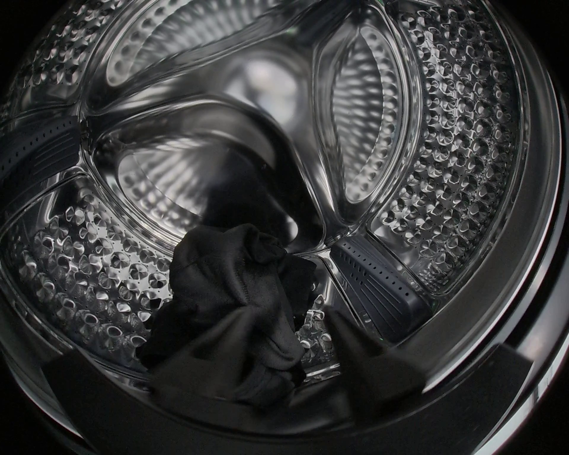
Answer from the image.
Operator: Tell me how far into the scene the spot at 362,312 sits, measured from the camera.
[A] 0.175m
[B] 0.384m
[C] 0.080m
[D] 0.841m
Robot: [A] 0.175m
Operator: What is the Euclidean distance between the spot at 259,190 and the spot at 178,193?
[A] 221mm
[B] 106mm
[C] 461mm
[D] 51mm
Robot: [B] 106mm
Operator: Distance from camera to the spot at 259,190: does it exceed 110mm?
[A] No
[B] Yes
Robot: [B] Yes
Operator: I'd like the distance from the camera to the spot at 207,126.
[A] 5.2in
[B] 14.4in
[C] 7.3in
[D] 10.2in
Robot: [A] 5.2in
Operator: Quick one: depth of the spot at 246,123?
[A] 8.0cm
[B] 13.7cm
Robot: [B] 13.7cm
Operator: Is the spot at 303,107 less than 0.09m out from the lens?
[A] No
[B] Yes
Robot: [A] No
